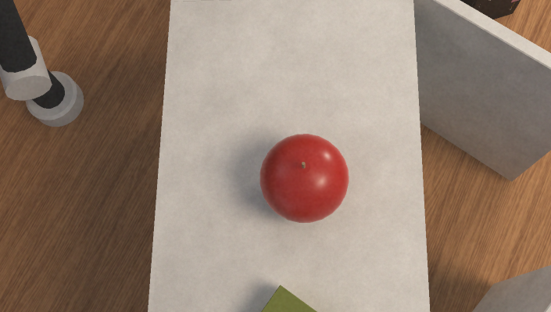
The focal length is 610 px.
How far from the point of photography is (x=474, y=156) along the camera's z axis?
808 mm

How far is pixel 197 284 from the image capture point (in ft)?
1.69

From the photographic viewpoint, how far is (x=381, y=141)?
0.54 metres

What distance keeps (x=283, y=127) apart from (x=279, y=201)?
9.7cm

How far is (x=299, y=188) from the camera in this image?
1.532 feet

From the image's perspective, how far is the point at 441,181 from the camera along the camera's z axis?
80.8 cm

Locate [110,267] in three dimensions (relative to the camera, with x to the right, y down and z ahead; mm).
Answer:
(-218, 147, 799)

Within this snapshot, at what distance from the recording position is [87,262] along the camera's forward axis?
2.635ft

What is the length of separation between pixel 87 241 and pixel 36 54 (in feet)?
0.82

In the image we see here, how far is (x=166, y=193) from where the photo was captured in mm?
539

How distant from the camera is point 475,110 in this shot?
2.312 ft

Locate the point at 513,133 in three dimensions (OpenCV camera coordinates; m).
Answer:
(0.267, -0.025, 0.691)

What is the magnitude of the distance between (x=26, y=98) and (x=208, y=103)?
0.33m

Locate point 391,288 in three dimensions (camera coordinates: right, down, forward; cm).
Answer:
(9.6, 10.9, 50.4)

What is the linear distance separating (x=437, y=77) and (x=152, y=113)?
394 millimetres

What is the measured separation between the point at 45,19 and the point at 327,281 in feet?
2.11

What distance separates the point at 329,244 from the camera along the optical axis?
1.698 feet
